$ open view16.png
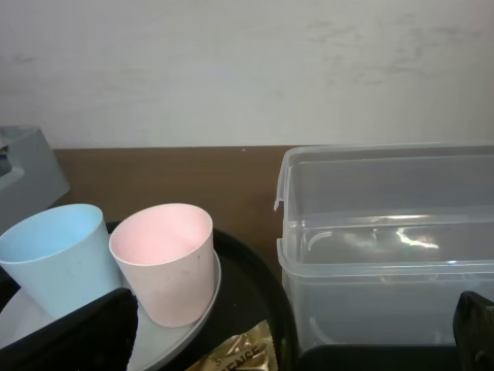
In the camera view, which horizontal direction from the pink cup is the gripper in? Right
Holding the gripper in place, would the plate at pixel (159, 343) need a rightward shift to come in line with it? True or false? True
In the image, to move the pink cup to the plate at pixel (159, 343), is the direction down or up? Down
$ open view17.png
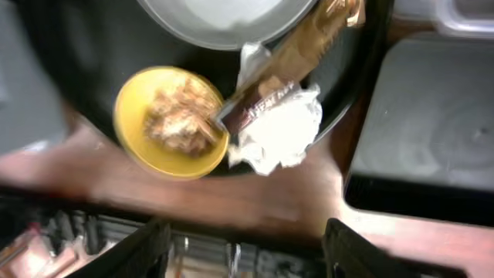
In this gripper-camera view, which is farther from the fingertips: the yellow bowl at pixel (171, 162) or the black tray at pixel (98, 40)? The black tray
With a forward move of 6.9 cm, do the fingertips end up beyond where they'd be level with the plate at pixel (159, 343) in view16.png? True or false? False
